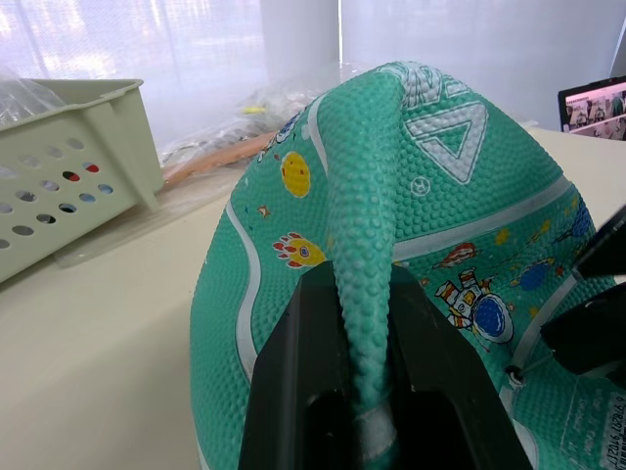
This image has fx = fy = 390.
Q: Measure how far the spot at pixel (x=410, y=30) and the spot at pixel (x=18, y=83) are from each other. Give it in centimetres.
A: Roughly 79.7 cm.
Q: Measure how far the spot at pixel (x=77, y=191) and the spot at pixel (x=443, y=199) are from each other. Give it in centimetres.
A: Roughly 29.6 cm.
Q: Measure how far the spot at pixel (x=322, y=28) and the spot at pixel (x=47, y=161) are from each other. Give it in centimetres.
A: Roughly 68.7 cm.
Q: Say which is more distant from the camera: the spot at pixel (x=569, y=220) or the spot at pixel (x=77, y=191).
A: Probably the spot at pixel (x=77, y=191).
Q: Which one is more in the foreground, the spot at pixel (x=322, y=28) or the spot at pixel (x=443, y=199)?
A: Going with the spot at pixel (x=443, y=199).
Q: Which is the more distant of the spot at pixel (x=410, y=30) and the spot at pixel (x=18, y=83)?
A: The spot at pixel (x=410, y=30) is further away.
